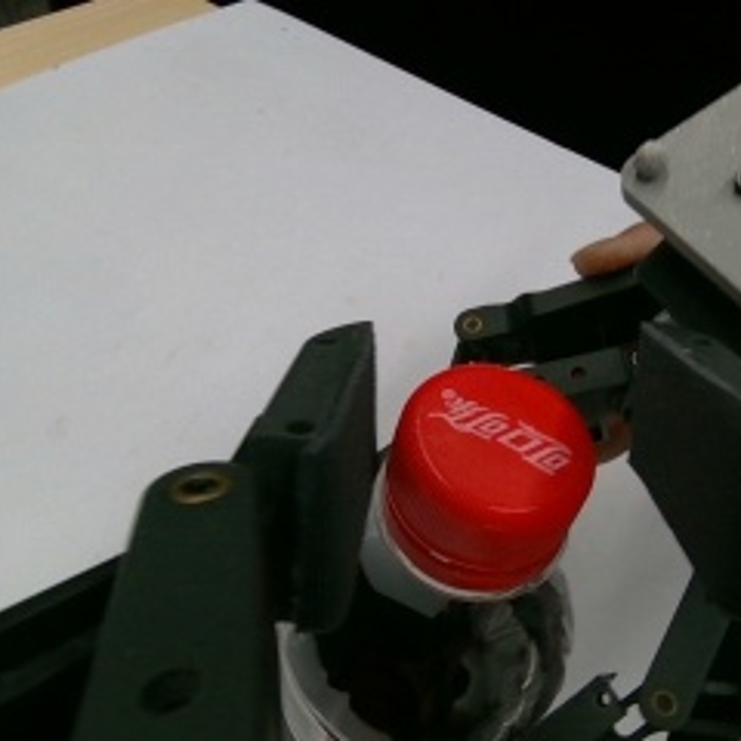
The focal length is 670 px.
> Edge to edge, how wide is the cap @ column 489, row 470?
About 3.1 cm.
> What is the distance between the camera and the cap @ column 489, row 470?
That's 10.3 cm.
